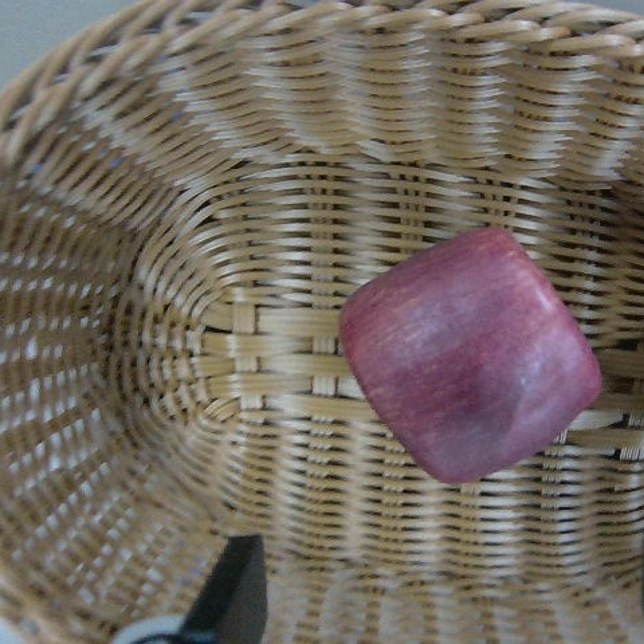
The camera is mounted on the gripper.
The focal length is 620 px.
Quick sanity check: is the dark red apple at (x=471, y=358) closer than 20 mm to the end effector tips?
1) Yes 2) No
2)
